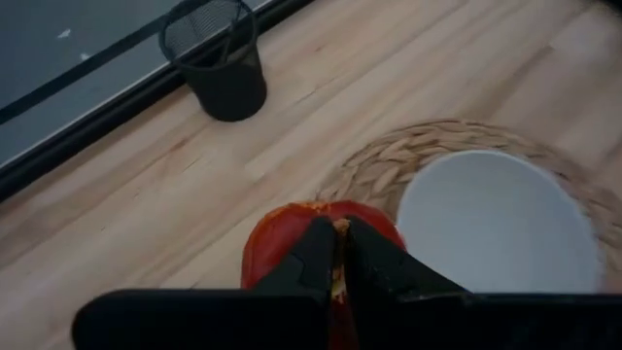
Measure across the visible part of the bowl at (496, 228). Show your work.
True size ≈ 15.2 cm
Edges: (398, 220), (590, 222)
Apparent size = √((590 − 398)² + (222 − 220)²) = 192 px
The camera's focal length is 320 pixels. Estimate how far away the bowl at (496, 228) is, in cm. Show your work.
Distance = focal length × true size / apparent size = 320 × 15.2 / 192 = 25.3 cm
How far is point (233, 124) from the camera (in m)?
0.36
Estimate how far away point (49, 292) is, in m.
0.30
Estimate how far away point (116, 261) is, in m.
0.31
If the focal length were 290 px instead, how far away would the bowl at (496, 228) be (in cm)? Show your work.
Distance = focal length × true size / apparent size = 290 × 15.2 / 192 = 23.0 cm
